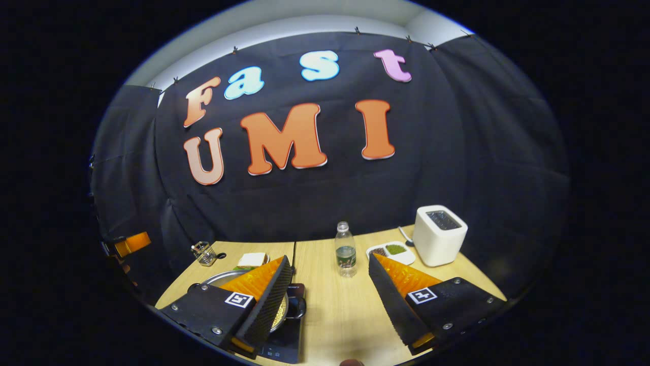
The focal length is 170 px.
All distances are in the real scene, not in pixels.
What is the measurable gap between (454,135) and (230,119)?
1.107 meters

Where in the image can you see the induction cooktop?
(284, 330)

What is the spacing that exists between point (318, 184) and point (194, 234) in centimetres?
75.1

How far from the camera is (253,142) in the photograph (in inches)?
23.18

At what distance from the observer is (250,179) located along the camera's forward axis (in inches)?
24.85

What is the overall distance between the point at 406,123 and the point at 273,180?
65.9cm

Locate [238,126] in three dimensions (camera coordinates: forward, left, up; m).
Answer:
(0.571, 0.368, 0.291)

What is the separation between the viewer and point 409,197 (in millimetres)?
708

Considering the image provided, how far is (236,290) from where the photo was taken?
0.075 m

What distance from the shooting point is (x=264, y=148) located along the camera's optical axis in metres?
0.606

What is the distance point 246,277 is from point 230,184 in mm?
645

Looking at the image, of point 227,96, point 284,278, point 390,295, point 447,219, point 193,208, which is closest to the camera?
point 390,295

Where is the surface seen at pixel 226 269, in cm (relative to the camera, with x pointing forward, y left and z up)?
(45.8, 38.2, -35.8)

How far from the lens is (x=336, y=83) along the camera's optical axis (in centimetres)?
57.4

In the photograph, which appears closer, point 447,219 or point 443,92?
point 447,219

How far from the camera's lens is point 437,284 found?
64 mm

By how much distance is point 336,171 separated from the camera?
675 mm

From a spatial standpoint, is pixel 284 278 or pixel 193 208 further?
pixel 193 208
